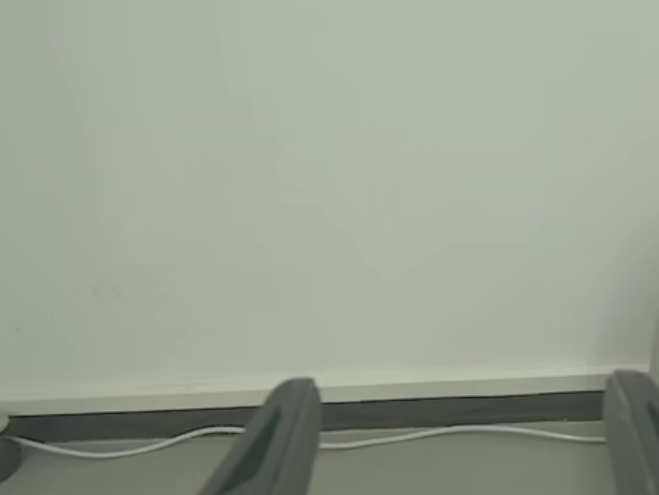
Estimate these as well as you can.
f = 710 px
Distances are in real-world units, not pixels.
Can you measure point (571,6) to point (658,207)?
Approximately 0.202 meters.
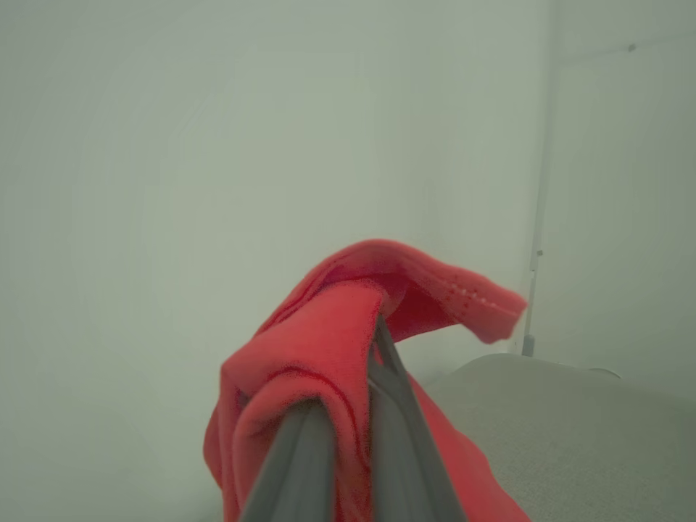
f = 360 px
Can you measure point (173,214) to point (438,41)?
Approximately 0.507 meters.
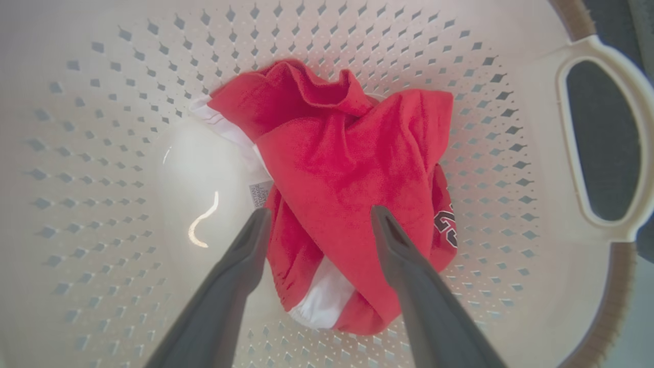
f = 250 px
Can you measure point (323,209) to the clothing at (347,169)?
Approximately 0.033 meters.
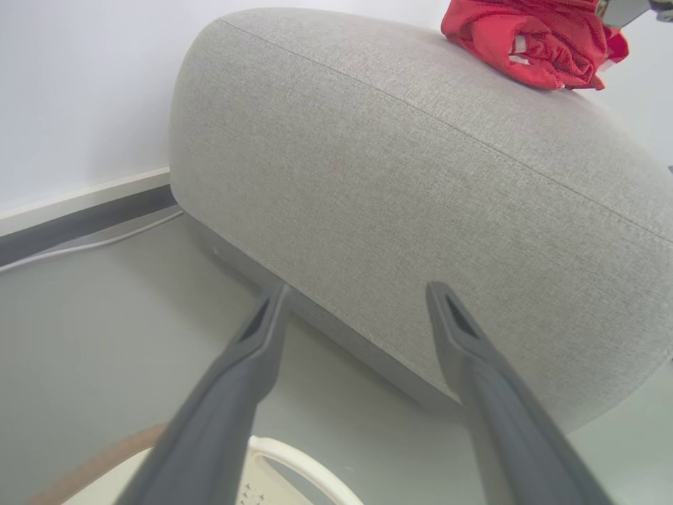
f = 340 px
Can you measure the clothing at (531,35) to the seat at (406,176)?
Approximately 0.224 meters.
